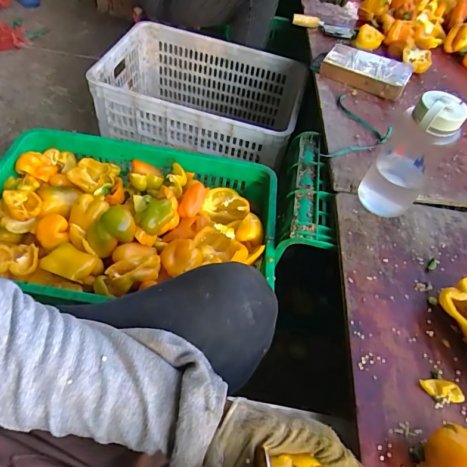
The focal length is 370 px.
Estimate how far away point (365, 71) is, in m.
0.872
